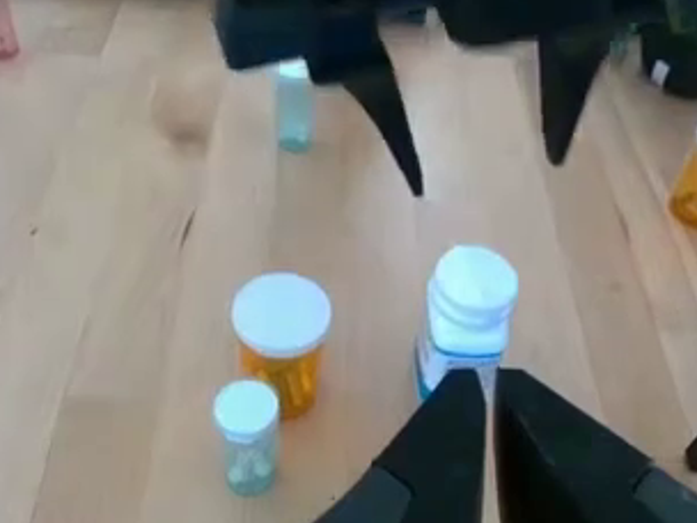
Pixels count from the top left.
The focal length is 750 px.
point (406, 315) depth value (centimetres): 43.4
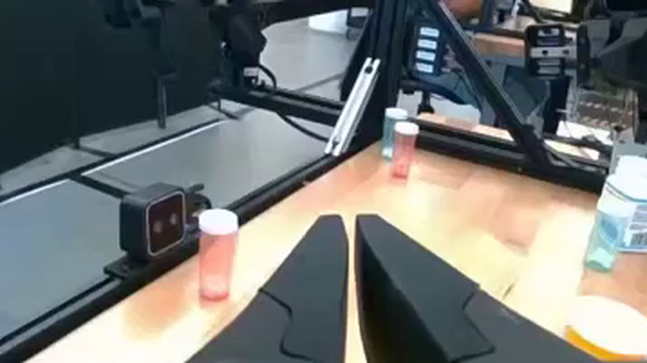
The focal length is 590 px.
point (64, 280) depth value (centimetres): 212.2
